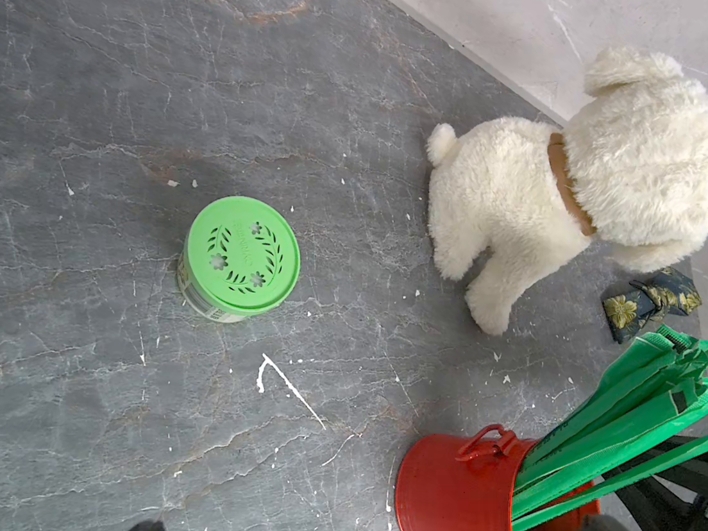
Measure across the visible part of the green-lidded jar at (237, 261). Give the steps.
True size ≈ 6.6 cm
Edge pixels: (186, 236), (293, 289)
Apparent size = √((293 - 186)² + (289 - 236)²) = 119 px
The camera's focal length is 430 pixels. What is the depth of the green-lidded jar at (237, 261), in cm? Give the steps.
Depth = focal length × true size / apparent size = 430 × 6.6 / 119 = 23.8 cm
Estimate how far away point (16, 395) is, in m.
0.22
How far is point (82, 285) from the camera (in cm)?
25.0
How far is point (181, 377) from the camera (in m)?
0.27
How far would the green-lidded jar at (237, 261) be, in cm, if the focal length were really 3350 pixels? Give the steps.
Depth = focal length × true size / apparent size = 3350 × 6.6 / 119 = 185.8 cm
